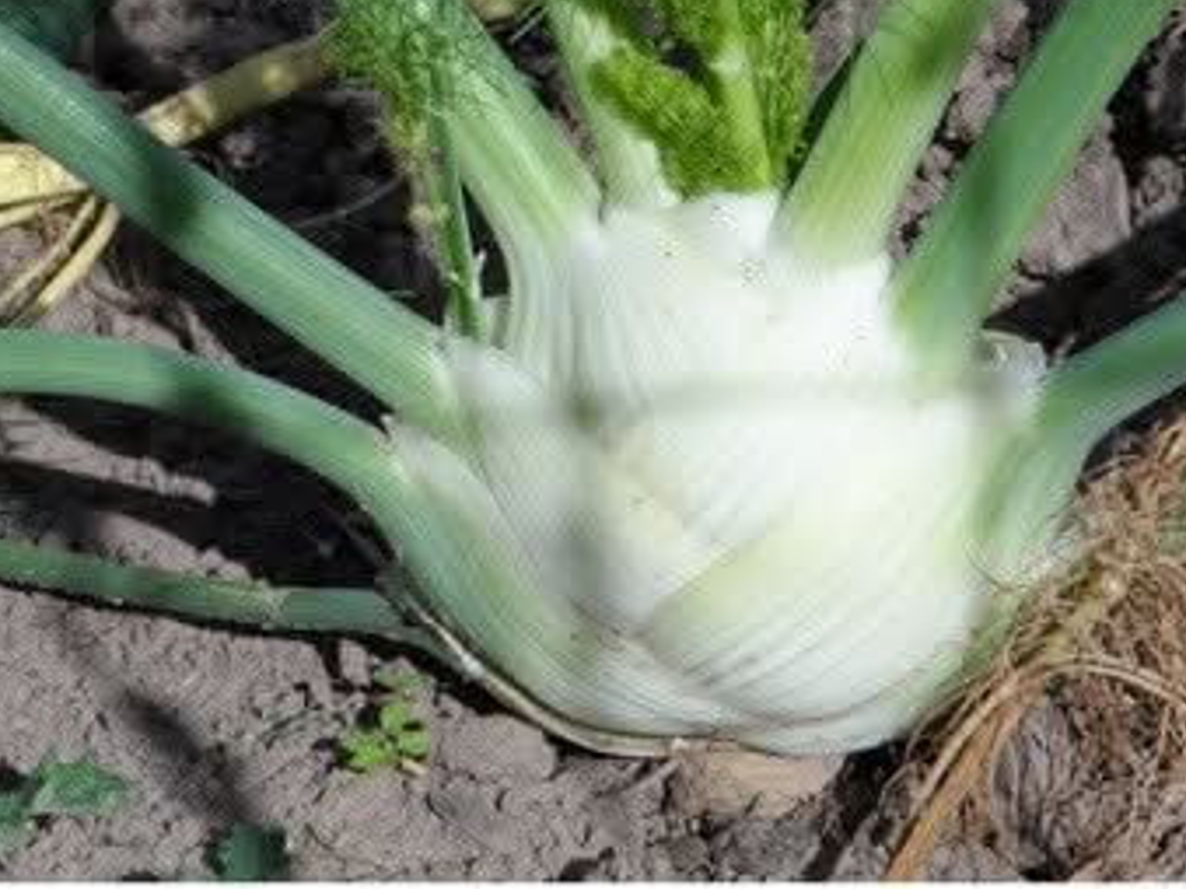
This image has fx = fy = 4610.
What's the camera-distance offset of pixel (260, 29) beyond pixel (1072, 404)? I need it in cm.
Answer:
14.1
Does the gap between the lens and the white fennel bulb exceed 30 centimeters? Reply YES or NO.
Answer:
YES
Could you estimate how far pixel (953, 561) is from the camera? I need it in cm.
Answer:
68.2
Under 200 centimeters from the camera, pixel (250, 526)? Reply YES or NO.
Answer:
YES
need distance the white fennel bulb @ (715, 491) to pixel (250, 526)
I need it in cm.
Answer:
10.6
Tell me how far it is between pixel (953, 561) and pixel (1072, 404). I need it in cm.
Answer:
3.0
